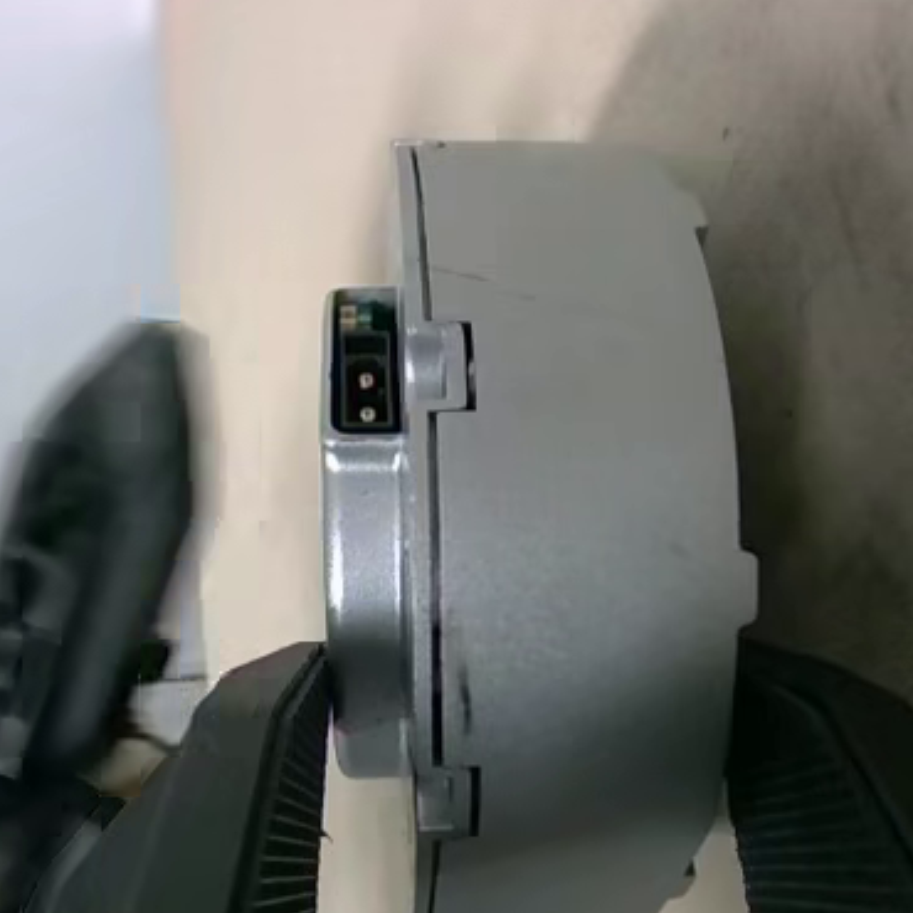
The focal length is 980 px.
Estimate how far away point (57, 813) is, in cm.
16.3
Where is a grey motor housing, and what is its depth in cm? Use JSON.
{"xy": [541, 578], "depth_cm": 8.0}
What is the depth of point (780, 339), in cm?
11.0
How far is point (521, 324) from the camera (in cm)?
8.6
